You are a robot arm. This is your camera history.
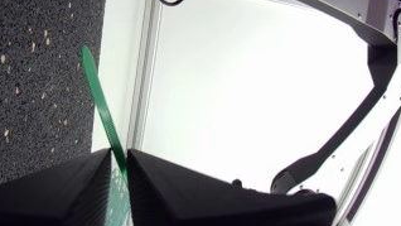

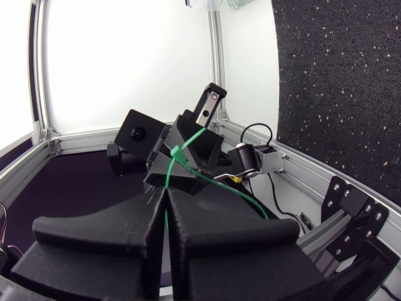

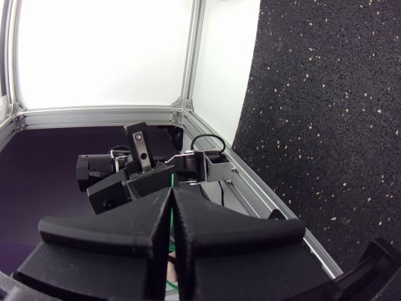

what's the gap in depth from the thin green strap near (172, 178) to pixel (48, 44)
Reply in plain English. How much farther pixel (48, 44) is than the thin green strap near (172, 178) from the camera: 27.4 centimetres.
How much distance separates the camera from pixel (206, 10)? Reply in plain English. Seen from the camera, pixel (206, 10) lies at a depth of 58.4 centimetres.
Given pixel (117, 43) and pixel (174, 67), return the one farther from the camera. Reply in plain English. In terms of distance to the camera, between pixel (117, 43) and pixel (174, 67) the larger belongs to pixel (174, 67).
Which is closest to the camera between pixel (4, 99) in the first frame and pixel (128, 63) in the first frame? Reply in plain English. Of pixel (4, 99) in the first frame and pixel (128, 63) in the first frame, nearest the camera position is pixel (4, 99) in the first frame.
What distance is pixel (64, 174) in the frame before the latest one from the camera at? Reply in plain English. Pixel (64, 174) in the frame before the latest one is at a depth of 245.7 centimetres.
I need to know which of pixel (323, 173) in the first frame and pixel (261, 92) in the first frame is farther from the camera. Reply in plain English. In terms of distance to the camera, between pixel (323, 173) in the first frame and pixel (261, 92) in the first frame the larger belongs to pixel (261, 92) in the first frame.
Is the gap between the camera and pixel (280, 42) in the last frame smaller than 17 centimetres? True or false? false
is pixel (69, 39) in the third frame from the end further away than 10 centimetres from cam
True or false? true
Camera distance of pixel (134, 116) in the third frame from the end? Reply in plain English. The distance between the camera and pixel (134, 116) in the third frame from the end comes out to 76.5 centimetres.
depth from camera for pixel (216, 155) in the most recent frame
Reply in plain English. Pixel (216, 155) in the most recent frame appears at a camera distance of 50.5 centimetres.
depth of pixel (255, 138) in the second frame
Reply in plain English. In camera coordinates, pixel (255, 138) in the second frame has a depth of 59.0 centimetres.
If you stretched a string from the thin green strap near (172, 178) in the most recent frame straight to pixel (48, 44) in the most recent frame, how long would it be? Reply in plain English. The segment joining the thin green strap near (172, 178) in the most recent frame and pixel (48, 44) in the most recent frame has a length of 71.8 centimetres.
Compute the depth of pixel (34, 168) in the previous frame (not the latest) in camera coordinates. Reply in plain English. The scene depth at pixel (34, 168) in the previous frame (not the latest) is 45.8 centimetres.
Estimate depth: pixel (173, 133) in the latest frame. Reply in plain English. Pixel (173, 133) in the latest frame appears at a camera distance of 94.5 centimetres.
